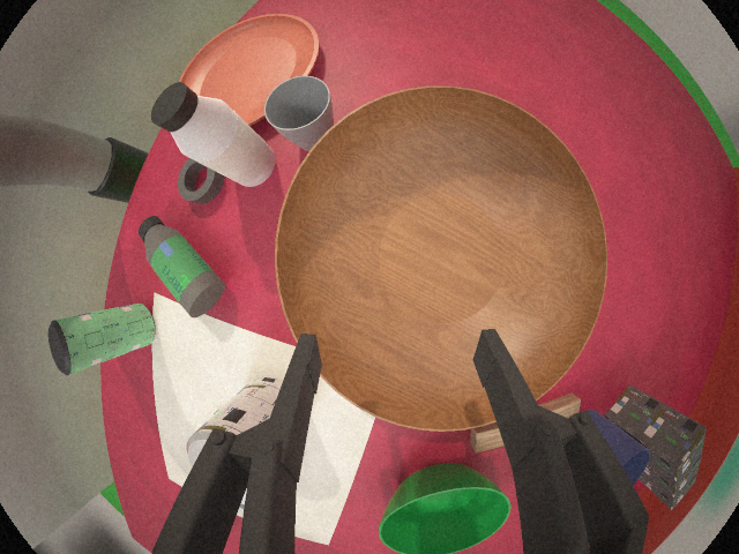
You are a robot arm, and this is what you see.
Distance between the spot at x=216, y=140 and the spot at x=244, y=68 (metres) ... 0.179
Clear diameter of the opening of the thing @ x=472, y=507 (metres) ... 0.138
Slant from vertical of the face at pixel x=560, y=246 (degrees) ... 47
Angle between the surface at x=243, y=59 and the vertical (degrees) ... 90
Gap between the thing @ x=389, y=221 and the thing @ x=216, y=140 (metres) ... 0.057
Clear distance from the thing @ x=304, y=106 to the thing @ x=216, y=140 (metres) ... 0.018
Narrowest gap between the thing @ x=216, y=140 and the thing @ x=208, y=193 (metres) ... 0.011
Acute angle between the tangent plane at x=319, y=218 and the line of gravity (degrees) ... 42
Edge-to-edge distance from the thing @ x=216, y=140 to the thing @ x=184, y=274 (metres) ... 0.076
